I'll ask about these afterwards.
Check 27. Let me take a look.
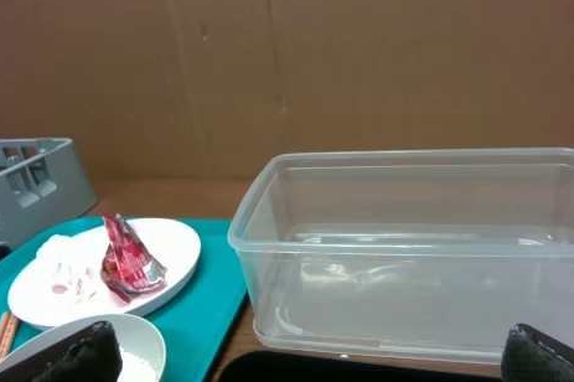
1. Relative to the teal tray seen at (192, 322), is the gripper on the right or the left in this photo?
Right
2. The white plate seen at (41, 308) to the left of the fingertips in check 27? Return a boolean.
True
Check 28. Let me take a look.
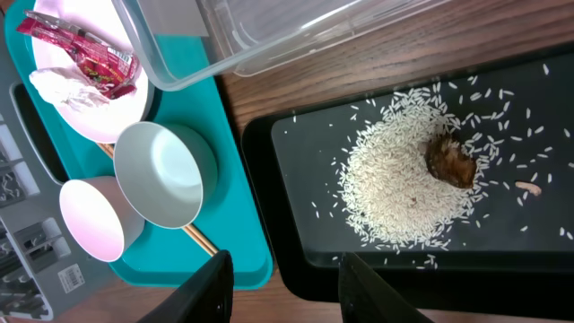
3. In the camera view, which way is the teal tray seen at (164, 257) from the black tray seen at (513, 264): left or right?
Left
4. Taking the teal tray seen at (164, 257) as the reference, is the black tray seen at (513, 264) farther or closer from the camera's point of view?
Closer
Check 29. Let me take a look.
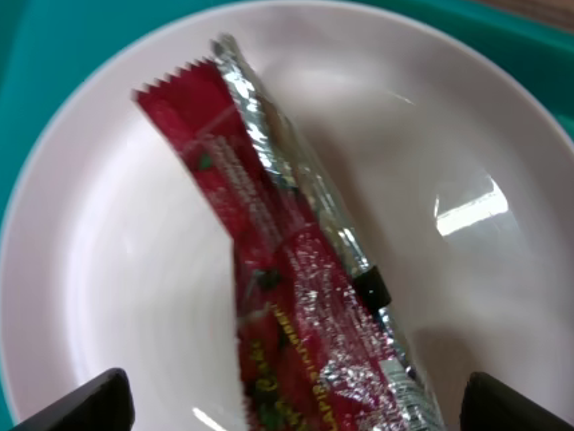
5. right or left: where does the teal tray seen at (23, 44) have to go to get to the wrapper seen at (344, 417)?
Right
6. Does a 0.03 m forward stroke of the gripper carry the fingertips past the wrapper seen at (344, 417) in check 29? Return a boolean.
True
